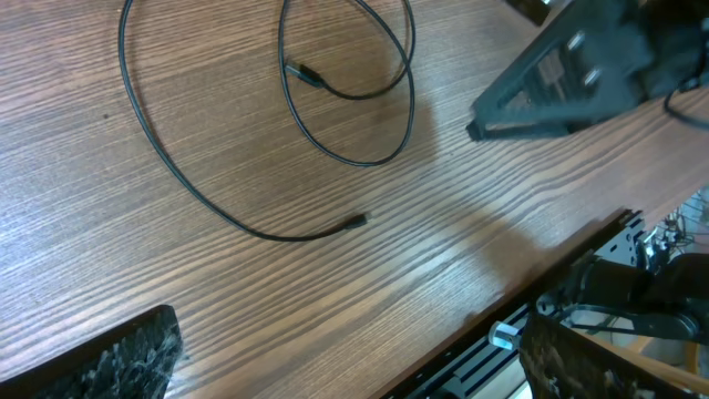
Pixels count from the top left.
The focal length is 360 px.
(1) Please tell me the depth of the spot at (x=414, y=345) as seen from the camera.
Solution: 38.2 centimetres
(2) Tell me the distance from the viewpoint to the spot at (x=672, y=350).
Solution: 193.6 centimetres
(3) The spot at (x=503, y=353) or the spot at (x=599, y=178), farther from camera?
Solution: the spot at (x=599, y=178)
(4) Is the spot at (x=146, y=215) less than 20 centimetres away from where the picture was taken?
Solution: no
(5) What's the z-distance of the spot at (x=606, y=378) from the camera?
Solution: 6.5 centimetres
(6) Can you measure the spot at (x=146, y=215) to the spot at (x=606, y=378)?
Solution: 28.5 centimetres
(7) Please report the distance between the lens and the spot at (x=554, y=164).
Solution: 45.0 centimetres
(8) So how far is the spot at (x=599, y=178) from the spot at (x=414, y=345)?
Solution: 34.9 centimetres
